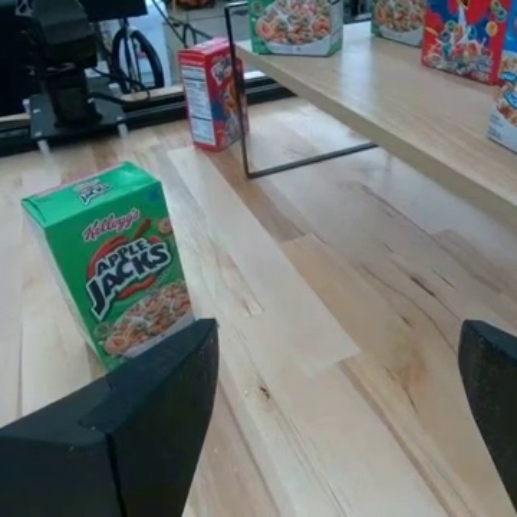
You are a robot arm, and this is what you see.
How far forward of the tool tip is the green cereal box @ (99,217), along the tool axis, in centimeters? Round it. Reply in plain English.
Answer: The fingertips would draw even with the green cereal box @ (99,217) after a forward move of 16 centimeters.
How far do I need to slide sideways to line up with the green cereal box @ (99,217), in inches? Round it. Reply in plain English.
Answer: The sideways correction needed to align the end effector with the green cereal box @ (99,217) is 5 inches left.
